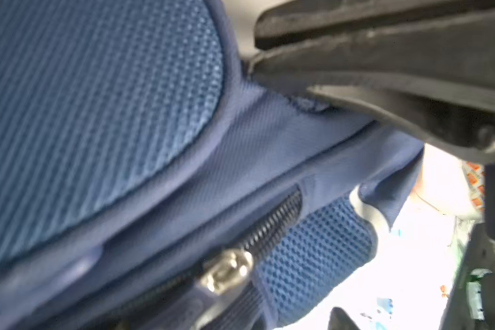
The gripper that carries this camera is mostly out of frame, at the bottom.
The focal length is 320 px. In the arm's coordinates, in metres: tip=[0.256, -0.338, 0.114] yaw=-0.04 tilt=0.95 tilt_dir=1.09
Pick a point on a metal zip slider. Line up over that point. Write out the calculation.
Metal zip slider: pixel (222, 272)
Where the gripper would land: (222, 327)
Gap right in the picture ≈ -0.010 m
Gap up in the picture ≈ 0.015 m
Picture right, in the arm's axes = (cos(yaw), sin(yaw)) = (cos(-0.04), sin(-0.04)) = (0.999, -0.040)
Picture up, in the arm's axes = (-sin(yaw), cos(yaw)) = (0.040, 0.999)
Move = gap right × picture right + gap up × picture up = -0.010 × (0.999, -0.040) + 0.015 × (0.040, 0.999) = (-0.009, 0.015) m
Target = tip + move = (0.256, -0.338) + (-0.009, 0.015) = (0.247, -0.323) m
Length of the move = √((-0.009)² + 0.015²) = 0.017 m
Lined up before moving (within 0.02 m)? 0.017 < 0.02, so yes
